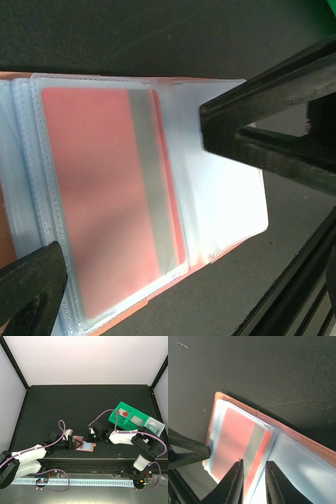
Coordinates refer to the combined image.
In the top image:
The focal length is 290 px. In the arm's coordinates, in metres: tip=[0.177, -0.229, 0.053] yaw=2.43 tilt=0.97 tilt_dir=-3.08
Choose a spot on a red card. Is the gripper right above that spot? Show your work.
Red card: pixel (91, 205)
Where the gripper would land: (135, 252)
Offset right in the image ≈ -0.021 m
Offset up in the image ≈ 0.019 m
Image right, in the arm's axes = (cos(yaw), sin(yaw)) = (cos(2.43), sin(2.43)) = (-0.757, 0.653)
Image up, in the arm's axes = (-sin(yaw), cos(yaw)) = (-0.653, -0.757)
Move = offset right × image right + offset up × image up = -0.021 × (-0.757, 0.653) + 0.019 × (-0.653, -0.757) = (0.003, -0.028) m
Goal = tip + move = (0.177, -0.229) + (0.003, -0.028) = (0.180, -0.257) m
Distance to move = √(0.003² + (-0.028)²) = 0.028 m
Lined up (within 0.02 m)? 0.028 ≥ 0.02, so no
